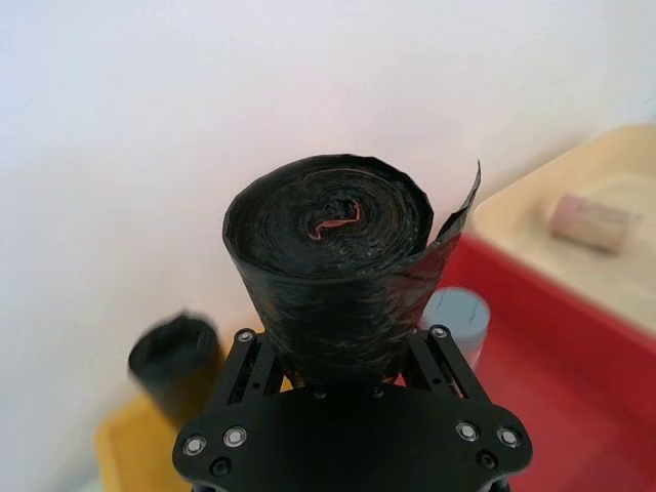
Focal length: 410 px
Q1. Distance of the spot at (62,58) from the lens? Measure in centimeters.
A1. roughly 19.0 centimeters

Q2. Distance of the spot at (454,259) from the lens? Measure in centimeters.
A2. roughly 41.5 centimeters

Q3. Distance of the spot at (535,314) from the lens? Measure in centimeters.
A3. roughly 36.2 centimeters

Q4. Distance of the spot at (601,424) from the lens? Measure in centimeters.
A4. roughly 31.4 centimeters

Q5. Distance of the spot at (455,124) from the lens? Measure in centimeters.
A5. roughly 40.2 centimeters

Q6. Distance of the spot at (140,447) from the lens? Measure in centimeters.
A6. roughly 29.9 centimeters

